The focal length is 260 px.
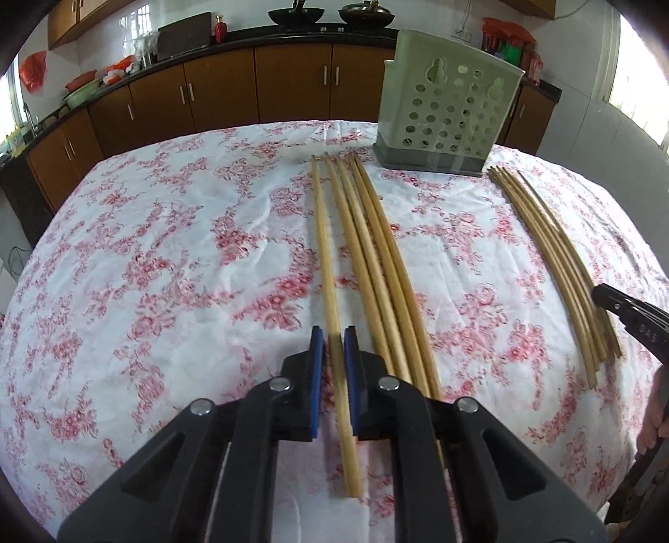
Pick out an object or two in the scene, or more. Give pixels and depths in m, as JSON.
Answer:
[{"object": "table", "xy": [146, 250], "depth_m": 0.161}, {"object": "green perforated utensil holder", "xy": [449, 115], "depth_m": 0.190}]

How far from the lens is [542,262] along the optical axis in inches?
6.85

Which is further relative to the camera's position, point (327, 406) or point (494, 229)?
point (494, 229)

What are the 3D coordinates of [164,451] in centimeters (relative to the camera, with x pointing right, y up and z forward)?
(-4.6, -4.9, 4.6)

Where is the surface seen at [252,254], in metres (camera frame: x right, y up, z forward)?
(-0.053, 0.012, 0.163)

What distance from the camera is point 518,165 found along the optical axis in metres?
0.301

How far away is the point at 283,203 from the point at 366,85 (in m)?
1.268

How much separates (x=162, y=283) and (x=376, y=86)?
1.377 metres

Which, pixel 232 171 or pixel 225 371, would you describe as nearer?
pixel 225 371

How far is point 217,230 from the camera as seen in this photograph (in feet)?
0.576

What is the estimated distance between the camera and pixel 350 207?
19.3 cm

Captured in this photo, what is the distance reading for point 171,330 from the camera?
12.6 centimetres

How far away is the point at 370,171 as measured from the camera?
0.234 meters

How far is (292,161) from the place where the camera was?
23.8cm

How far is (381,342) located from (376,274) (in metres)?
0.043

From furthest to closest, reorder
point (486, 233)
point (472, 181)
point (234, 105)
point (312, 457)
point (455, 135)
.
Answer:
point (234, 105)
point (472, 181)
point (455, 135)
point (486, 233)
point (312, 457)

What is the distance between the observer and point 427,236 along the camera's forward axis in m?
0.182

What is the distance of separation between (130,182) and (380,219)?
0.291 metres
